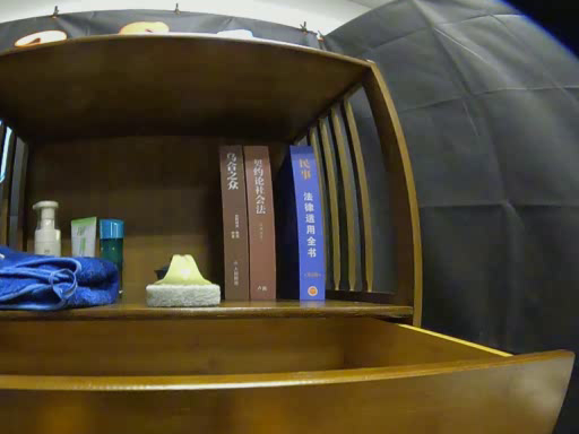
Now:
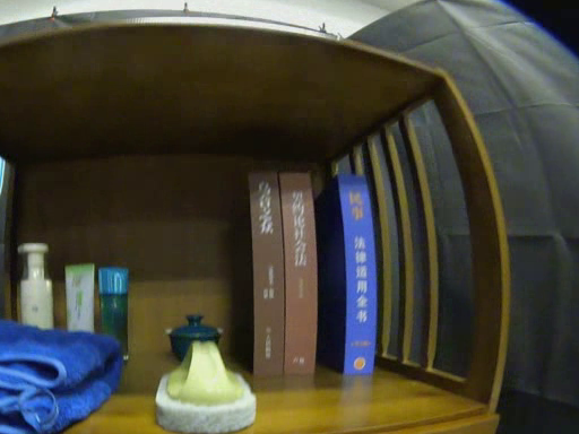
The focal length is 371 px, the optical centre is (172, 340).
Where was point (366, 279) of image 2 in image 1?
[315, 225]
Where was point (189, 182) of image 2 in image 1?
[173, 157]
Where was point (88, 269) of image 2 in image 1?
[91, 221]
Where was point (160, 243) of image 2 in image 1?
[149, 205]
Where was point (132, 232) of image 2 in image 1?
[126, 196]
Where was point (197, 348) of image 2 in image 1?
[175, 258]
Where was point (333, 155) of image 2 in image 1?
[295, 134]
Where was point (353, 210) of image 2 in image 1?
[302, 172]
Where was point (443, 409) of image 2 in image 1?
[372, 306]
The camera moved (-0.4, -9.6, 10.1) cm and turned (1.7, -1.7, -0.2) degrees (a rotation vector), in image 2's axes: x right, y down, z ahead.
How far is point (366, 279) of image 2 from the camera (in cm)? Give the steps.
Same point in image 1: (315, 225)
Lens distortion: too large to triangulate
Estimated depth ≈ 37.3 cm
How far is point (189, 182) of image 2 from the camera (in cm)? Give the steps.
Same point in image 1: (173, 157)
Lens distortion: too large to triangulate
Estimated depth ≈ 53.4 cm
